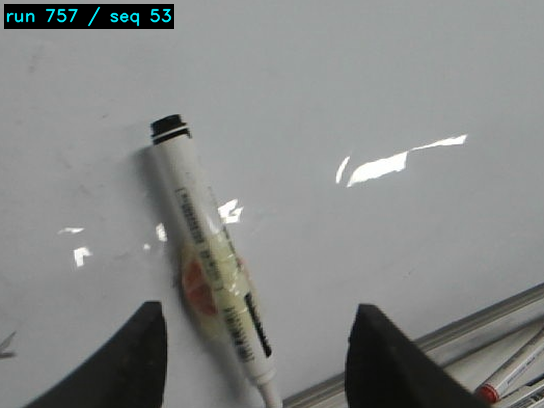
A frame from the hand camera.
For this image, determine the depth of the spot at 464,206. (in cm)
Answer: 29.1
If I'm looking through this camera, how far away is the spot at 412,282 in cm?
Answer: 27.3
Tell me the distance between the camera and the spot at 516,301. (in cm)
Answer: 30.9
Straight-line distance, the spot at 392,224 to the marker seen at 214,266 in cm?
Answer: 10.6
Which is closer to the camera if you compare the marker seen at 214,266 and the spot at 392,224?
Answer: marker seen at 214,266
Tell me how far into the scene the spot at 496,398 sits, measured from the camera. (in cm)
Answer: 44.2
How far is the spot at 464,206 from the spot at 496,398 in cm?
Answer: 23.6
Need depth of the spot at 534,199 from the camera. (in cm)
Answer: 31.5
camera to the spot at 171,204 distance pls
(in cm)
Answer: 21.9
